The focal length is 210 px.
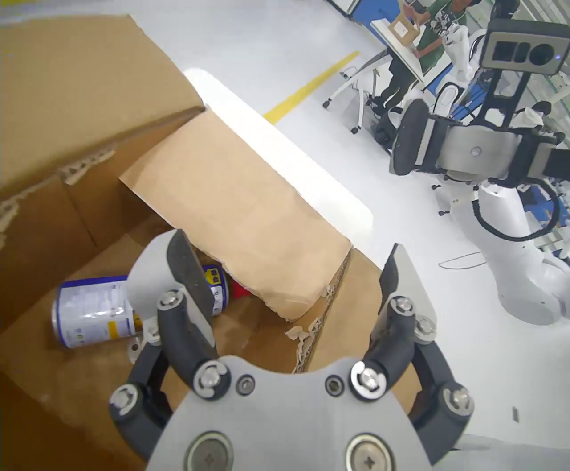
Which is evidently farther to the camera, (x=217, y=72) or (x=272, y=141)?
(x=217, y=72)

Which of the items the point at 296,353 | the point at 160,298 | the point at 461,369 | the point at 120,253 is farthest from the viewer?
the point at 461,369

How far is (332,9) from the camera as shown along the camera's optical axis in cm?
403.4

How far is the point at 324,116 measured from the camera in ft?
6.86

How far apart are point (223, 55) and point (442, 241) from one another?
2.73 m

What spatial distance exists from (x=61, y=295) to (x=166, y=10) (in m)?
2.58

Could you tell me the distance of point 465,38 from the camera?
1.43 meters

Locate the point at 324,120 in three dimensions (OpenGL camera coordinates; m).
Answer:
(0.336, 1.128, -2.058)

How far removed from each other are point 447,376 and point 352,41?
514.8 centimetres

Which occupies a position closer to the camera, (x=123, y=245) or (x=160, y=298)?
(x=160, y=298)

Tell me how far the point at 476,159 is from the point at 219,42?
2.46m

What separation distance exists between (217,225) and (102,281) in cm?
12.4

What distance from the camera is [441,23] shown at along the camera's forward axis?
1494mm

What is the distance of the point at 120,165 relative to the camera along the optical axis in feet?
0.61

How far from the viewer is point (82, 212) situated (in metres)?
0.19

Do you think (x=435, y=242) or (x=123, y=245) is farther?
(x=435, y=242)

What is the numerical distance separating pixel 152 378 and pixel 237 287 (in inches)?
8.32

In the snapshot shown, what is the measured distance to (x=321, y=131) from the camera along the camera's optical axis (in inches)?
77.16

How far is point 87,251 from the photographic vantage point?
9.14 inches

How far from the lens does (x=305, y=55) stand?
8.344ft

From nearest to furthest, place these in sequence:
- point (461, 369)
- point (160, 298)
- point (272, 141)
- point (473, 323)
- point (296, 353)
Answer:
point (160, 298)
point (296, 353)
point (272, 141)
point (461, 369)
point (473, 323)

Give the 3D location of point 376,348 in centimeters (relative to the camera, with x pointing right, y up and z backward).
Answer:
(2.9, -3.8, -7.1)

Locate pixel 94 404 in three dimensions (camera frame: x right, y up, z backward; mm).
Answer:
(-200, -172, -198)
